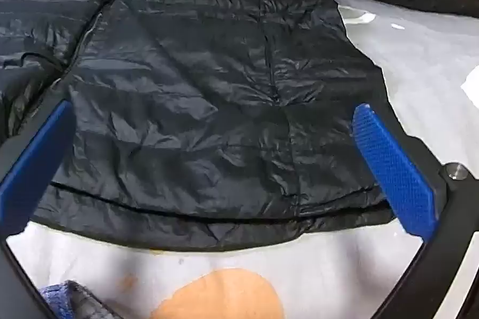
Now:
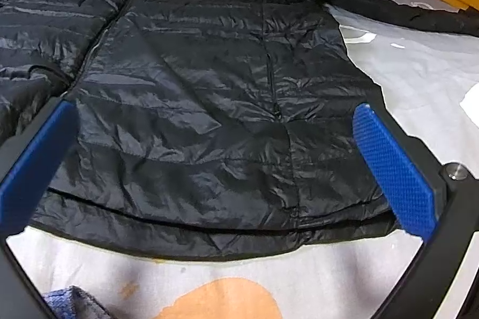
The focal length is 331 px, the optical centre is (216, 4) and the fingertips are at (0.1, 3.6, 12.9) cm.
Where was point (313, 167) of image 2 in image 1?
[313, 153]
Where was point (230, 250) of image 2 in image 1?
[228, 240]
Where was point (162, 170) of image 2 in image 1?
[157, 158]
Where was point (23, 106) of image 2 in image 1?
[16, 95]
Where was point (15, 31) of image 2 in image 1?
[8, 18]
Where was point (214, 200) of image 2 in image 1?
[212, 189]
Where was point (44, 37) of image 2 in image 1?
[37, 24]
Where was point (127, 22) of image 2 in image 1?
[122, 6]
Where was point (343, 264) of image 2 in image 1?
[345, 253]
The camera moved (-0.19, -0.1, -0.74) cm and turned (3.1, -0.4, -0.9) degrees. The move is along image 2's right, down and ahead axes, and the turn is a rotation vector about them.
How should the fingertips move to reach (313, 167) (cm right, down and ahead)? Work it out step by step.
Match in image 1: (313, 153)
Lens distortion: too large to triangulate
Depth ≈ 18.5 cm
Right of the camera ≈ 6.2 cm
Down from the camera ≈ 10.4 cm
Offset = (right, down, depth) − fingertips = (6.2, 10.4, 18.5) − (0.1, 3.6, 12.9) = (6.1, 6.8, 5.6) cm
Is that point where the fingertips would close? no
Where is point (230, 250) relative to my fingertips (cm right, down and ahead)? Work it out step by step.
Match in image 1: (228, 240)
Lens distortion: too large to triangulate
Depth ≈ 14.2 cm
Right of the camera ≈ 0.8 cm
Down from the camera ≈ 13.3 cm
Offset = (right, down, depth) − fingertips = (0.8, 13.3, 14.2) − (0.1, 3.6, 12.9) = (0.7, 9.7, 1.3) cm
Is that point where the fingertips would close? no
